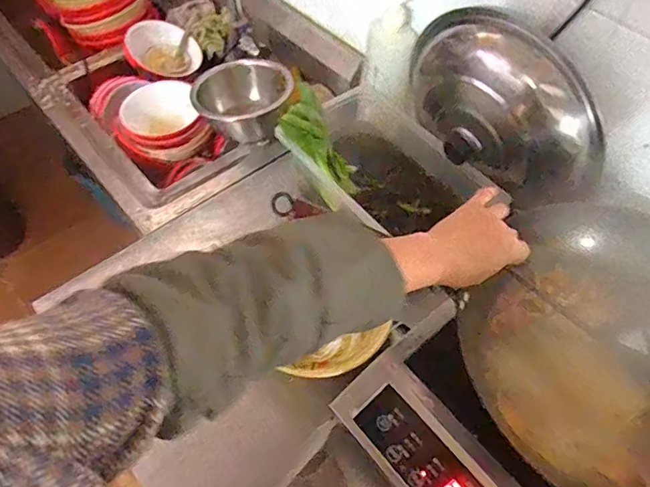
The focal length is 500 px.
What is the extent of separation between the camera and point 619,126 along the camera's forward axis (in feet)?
2.067

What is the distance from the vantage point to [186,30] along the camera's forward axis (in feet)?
3.870

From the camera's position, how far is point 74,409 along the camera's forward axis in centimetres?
23.7

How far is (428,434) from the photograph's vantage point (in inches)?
21.87

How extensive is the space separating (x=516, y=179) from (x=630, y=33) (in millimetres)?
225

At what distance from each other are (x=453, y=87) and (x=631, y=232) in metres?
0.312

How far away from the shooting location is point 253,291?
34.0cm

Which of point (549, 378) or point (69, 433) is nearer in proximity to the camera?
point (69, 433)

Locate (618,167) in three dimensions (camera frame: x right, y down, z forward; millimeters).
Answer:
(383, -99, 651)

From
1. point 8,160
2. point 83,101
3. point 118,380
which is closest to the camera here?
point 118,380

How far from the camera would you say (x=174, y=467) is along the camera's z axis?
62.6 centimetres

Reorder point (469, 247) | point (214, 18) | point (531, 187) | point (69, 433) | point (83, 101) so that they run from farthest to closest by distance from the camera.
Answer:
point (214, 18), point (83, 101), point (531, 187), point (469, 247), point (69, 433)

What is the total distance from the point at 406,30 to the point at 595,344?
1.818ft

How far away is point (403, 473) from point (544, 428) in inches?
6.29

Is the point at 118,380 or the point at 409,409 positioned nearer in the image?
the point at 118,380

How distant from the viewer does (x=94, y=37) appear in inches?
46.94

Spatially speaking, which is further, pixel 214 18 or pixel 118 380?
pixel 214 18

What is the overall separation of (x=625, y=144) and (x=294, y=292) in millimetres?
515

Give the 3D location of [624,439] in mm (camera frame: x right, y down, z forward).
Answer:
(315, 206, 523)

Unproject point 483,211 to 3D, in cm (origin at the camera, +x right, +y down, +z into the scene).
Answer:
(16.6, -3.4, 52.1)

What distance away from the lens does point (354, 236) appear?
416mm

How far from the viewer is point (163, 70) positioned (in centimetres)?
113.8

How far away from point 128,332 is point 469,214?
36.3 cm
